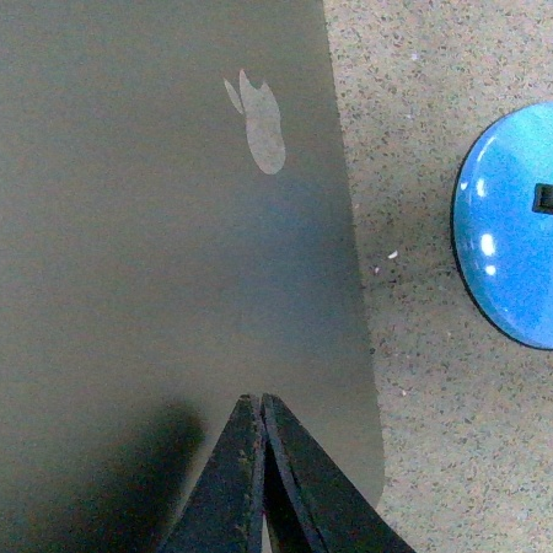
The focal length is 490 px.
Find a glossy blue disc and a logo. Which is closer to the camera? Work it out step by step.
Glossy blue disc: pixel (526, 199), depth: about 24.8 cm
Logo: pixel (256, 103), depth: about 15.1 cm
Comparison: 15.1 < 24.8
Closer to the camera: logo
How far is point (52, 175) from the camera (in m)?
0.080
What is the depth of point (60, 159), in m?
0.081
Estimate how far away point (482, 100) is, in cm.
27.2
